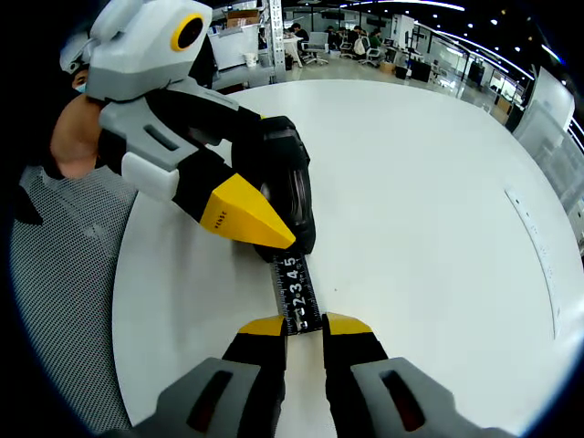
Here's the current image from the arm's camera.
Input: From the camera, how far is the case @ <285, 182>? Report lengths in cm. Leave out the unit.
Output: 10.7
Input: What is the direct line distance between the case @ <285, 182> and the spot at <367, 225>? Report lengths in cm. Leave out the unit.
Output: 9.2
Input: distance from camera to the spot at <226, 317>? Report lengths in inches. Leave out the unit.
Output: 5.0
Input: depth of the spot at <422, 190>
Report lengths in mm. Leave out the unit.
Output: 184
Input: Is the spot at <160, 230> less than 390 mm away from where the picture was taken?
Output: Yes
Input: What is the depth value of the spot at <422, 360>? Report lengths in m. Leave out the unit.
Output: 0.097
